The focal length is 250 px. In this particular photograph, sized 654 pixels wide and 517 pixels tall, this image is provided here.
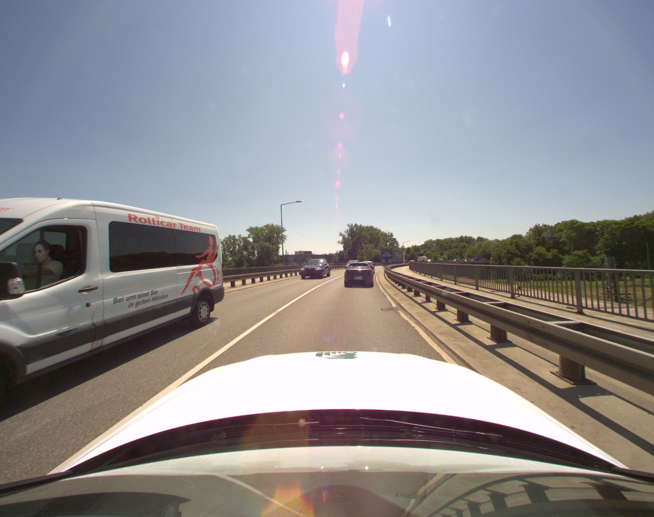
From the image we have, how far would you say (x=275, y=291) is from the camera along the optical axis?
12.8 m

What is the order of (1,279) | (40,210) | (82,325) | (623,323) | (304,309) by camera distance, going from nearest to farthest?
(1,279) → (82,325) → (40,210) → (623,323) → (304,309)

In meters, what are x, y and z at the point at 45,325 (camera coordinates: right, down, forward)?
(-3.08, 0.73, 2.89)

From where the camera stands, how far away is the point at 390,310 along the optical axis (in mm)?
7738

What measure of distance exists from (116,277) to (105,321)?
62cm

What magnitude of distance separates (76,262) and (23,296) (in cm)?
53

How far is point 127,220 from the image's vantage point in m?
4.04

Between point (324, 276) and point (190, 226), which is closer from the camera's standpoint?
point (190, 226)

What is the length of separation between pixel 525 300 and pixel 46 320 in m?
10.3

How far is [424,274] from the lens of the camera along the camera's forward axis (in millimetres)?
19864

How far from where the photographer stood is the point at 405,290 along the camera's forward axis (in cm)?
1155

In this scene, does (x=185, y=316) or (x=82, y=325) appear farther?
(x=185, y=316)

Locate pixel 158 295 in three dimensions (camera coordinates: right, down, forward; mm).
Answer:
(-2975, 645, 4618)

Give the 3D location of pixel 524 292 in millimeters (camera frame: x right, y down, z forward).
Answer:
(5856, 999, 7397)

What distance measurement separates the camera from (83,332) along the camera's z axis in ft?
10.8

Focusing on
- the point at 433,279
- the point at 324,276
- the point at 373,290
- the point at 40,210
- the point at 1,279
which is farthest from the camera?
the point at 324,276

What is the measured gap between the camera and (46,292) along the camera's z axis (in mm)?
2995

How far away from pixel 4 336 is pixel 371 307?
7.35 metres

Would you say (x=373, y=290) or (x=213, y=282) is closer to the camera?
(x=213, y=282)

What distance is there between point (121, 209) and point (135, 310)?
1576mm

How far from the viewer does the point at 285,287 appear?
14.8 metres

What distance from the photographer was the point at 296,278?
931 inches

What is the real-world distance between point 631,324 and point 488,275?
15.5 feet
